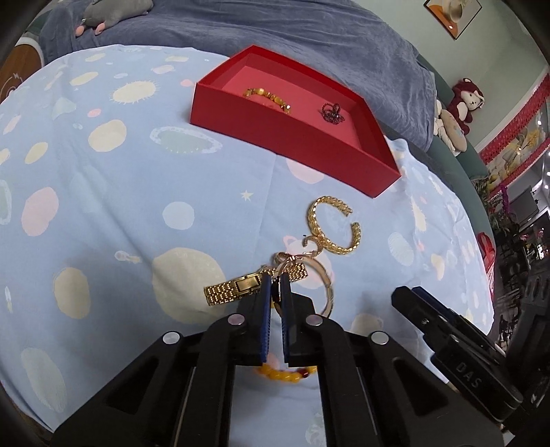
Work out how far point (450, 244) is from the camera's viewpoint. Measure in mm. Tell me briefly.
It's about 312 mm away.
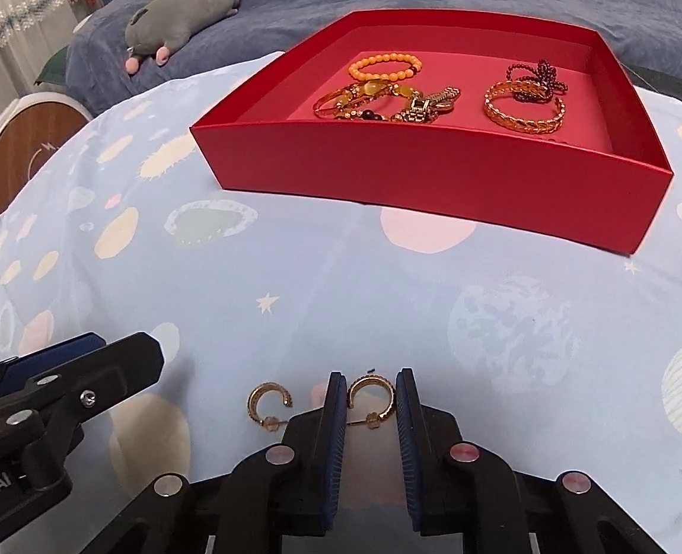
Work out how far point (445, 210) is from the camera's viewpoint. Measure in mm. Tell me briefly.
It's about 168 mm away.
